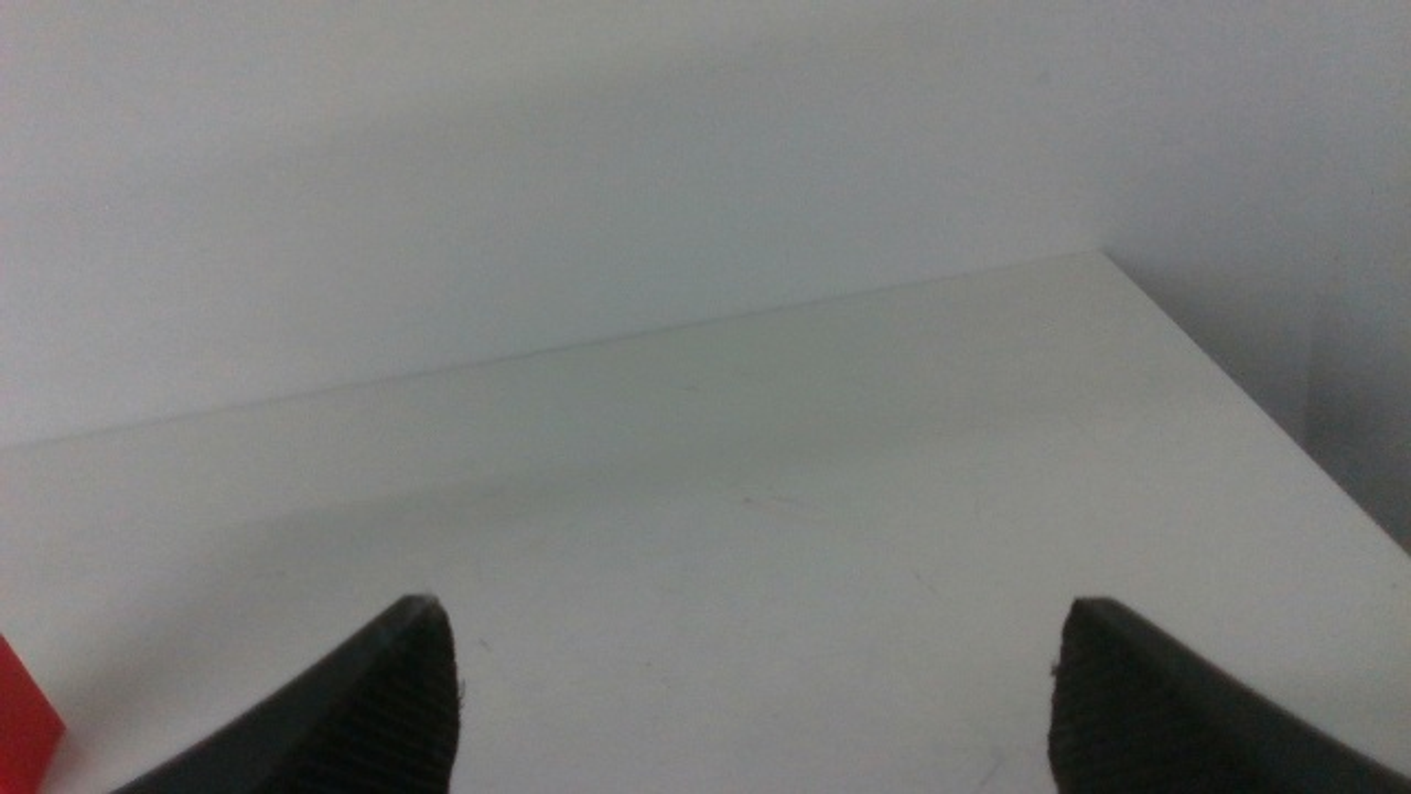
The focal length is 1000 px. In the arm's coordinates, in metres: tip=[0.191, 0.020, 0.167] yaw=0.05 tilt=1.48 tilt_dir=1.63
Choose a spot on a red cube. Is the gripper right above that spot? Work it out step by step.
Red cube: at (23, 711)
Going straight down, the gripper lands: below the picture
Gap right in the picture ≈ -0.298 m
Gap up in the picture ≈ 0.201 m
Picture right, in the arm's axes = (cos(yaw), sin(yaw)) = (cos(0.05), sin(0.05)) = (0.999, 0.050)
Picture up, in the arm's axes = (-sin(yaw), cos(yaw)) = (-0.050, 0.999)
Move = gap right × picture right + gap up × picture up = -0.298 × (0.999, 0.050) + 0.201 × (-0.050, 0.999) = (-0.308, 0.186) m
Target = tip + move = (0.191, 0.020) + (-0.308, 0.186) = (-0.117, 0.206) m
Length of the move = √((-0.308)² + 0.186²) = 0.360 m
Lined up (within 0.02 m)? 0.360 ≥ 0.02, so no
